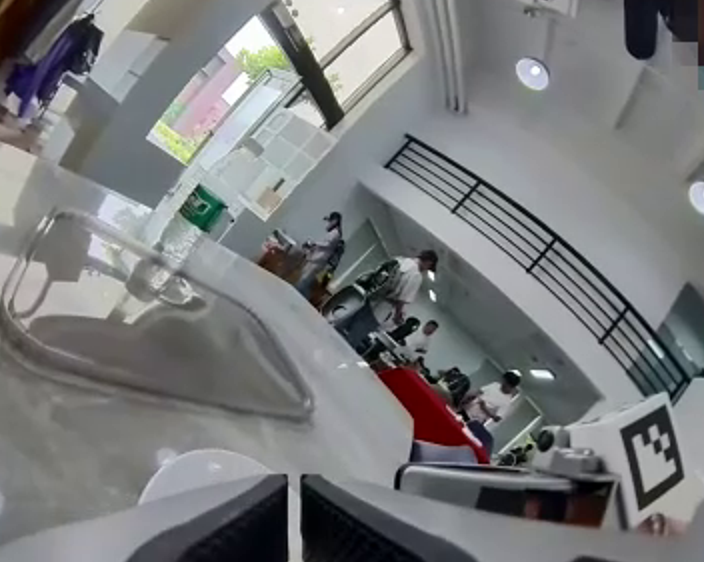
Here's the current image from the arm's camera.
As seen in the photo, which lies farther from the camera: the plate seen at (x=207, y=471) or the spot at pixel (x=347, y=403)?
the spot at pixel (x=347, y=403)
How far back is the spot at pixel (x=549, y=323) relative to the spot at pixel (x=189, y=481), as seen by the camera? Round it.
4.0 meters
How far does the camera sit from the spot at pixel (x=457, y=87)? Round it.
5.1 meters
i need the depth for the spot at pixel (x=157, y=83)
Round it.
1.2 meters
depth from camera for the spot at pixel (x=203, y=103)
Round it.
3.4 meters
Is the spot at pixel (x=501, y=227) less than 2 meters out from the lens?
nope
